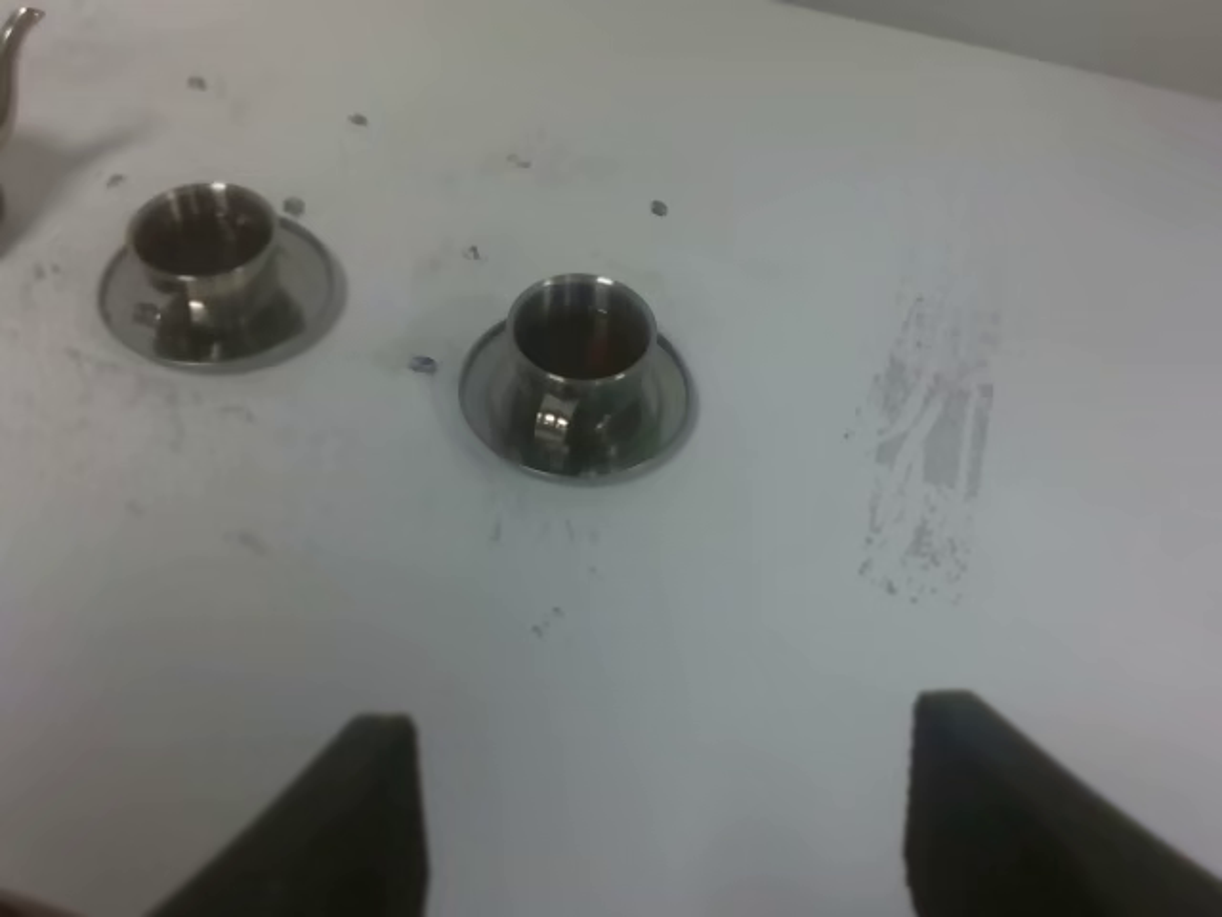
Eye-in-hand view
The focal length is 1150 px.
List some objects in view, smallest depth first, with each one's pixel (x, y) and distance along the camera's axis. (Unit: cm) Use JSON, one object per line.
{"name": "metal saucer", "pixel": [489, 384], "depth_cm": 46.2}
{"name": "metal cup", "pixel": [583, 346], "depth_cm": 46.5}
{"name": "metal cup", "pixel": [210, 247], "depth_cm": 48.3}
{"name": "metal saucer", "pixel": [308, 300], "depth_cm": 49.2}

